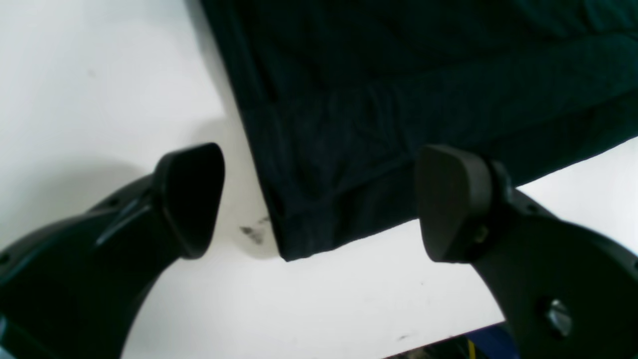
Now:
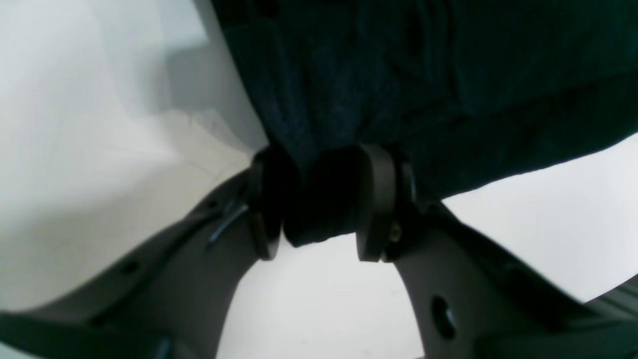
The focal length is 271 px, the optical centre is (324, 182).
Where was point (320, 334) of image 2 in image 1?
[311, 334]
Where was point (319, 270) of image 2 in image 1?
[309, 284]
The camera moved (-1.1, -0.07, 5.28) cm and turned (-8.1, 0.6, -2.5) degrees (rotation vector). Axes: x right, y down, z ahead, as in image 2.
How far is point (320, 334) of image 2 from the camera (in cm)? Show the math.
Match in image 1: (311, 334)
Lens distortion: small
Corrected for the turn = (311, 334) rotated by (8.1, -0.6, 2.5) degrees = (304, 286)
Disparity in y = 286 - 334 = -48 px
Pixels from centre = 286 - 182 = 104 px
Depth = (focal length * move down - pixels from centre * move ahead) / disparity = (271 * (-0.07) - 104 * 5.28) / (-48) = (-18.97 - 549.12) / (-48) = -568.09 / (-48) = 11.8 cm
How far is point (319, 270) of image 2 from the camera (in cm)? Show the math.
Match in image 1: (309, 284)
Lens distortion: small
Corrected for the turn = (309, 284) rotated by (8.1, -0.6, 2.5) degrees = (303, 242)
Disparity in y = 242 - 270 = -28 px
Pixels from centre = 242 - 182 = 60 px
Depth = (focal length * move down - pixels from centre * move ahead) / disparity = (271 * (-0.07) - 60 * 5.28) / (-28) = (-18.97 - 316.8) / (-28) = -335.77 / (-28) = 12.0 cm
